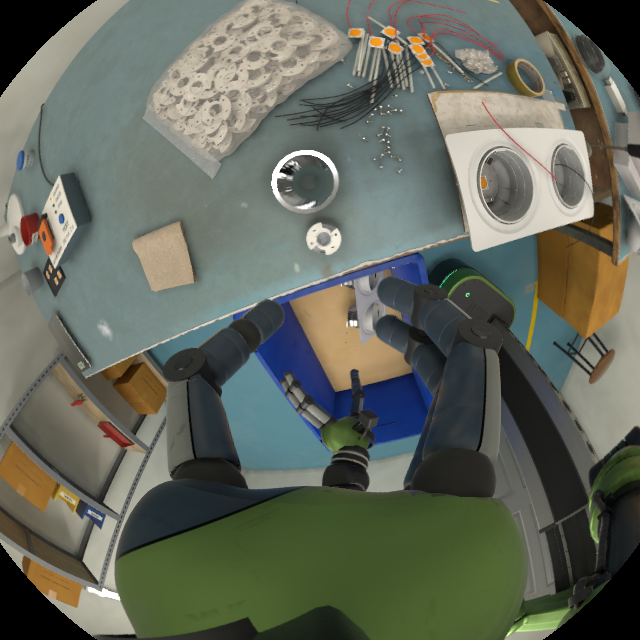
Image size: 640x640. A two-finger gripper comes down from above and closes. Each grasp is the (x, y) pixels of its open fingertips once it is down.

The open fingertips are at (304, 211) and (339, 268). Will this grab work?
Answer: No

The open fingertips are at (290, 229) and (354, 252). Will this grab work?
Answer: Yes

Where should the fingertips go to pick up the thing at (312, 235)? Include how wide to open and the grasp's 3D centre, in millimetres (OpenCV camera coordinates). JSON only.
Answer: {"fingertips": [[299, 231], [349, 240]], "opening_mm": 64, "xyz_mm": [6, -108, 287]}

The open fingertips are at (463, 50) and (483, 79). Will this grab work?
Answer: Yes

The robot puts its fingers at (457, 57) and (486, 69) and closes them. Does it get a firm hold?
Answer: Yes

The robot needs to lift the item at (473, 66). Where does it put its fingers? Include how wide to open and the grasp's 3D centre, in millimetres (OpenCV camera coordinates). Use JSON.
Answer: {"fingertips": [[459, 50], [485, 77]], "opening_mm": 53, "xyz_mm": [208, -348, 126]}

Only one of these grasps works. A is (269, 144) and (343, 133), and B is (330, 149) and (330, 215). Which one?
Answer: B

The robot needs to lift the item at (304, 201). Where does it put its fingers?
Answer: [[298, 216], [316, 148]]

